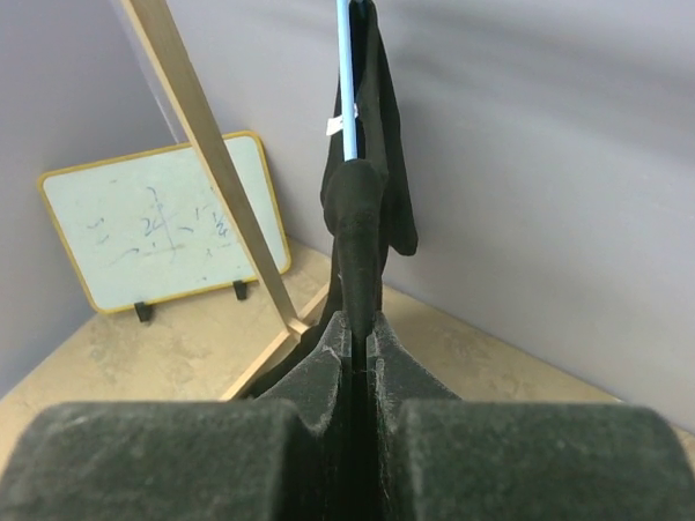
Please report the distance between the lens and the spot at pixel x=563, y=126. Measure in meters. Number only.
0.356

Estimate the distance from the camera to the spot at pixel x=562, y=277. Measure in meters. Number only.
0.465

Camera-to-spot at pixel x=89, y=21 range in meters? Number only.
0.580

Give me the difference in range between the spot at pixel x=392, y=53 and the spot at pixel x=335, y=207, the first being farther. Measure in meters. Number only.
0.265

Compute the norm of the vector from the spot at pixel x=562, y=277 to the spot at pixel x=563, y=126. Measure in meters. Number only.
0.174

For this image, is the spot at pixel x=100, y=237 less than 0.3 m away from the camera? Return a boolean.
False

